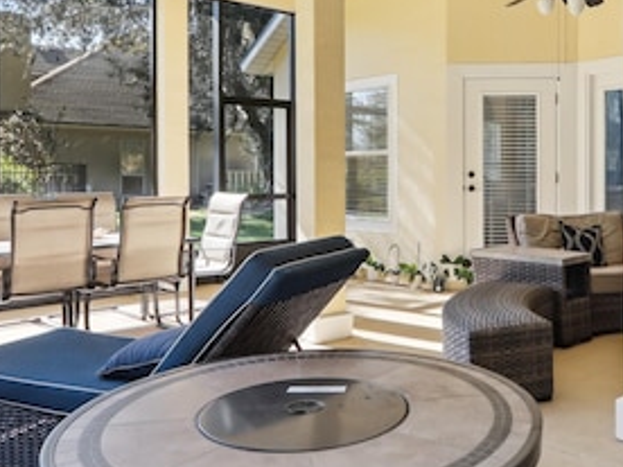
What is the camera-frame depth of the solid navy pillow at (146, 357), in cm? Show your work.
Edges: (98, 374), (183, 327)
True span parallel to the image plane ≈ 36.7 cm
Span in the image = √((183 - 98)² + (374 - 327)²) = 97 px
Focal length ≈ 710 px
Depth = focal length · true span / span in the image = 710 · 36.7 / 97 = 268.6 cm
